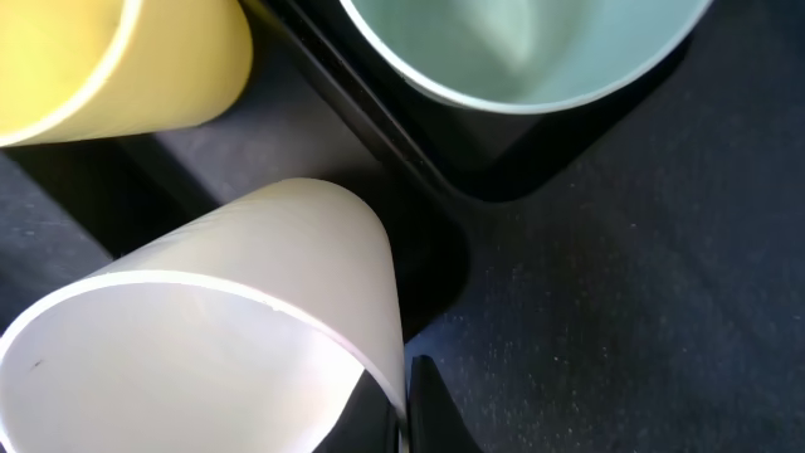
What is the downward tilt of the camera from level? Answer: 81°
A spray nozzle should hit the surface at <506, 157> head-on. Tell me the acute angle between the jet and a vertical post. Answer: 1°
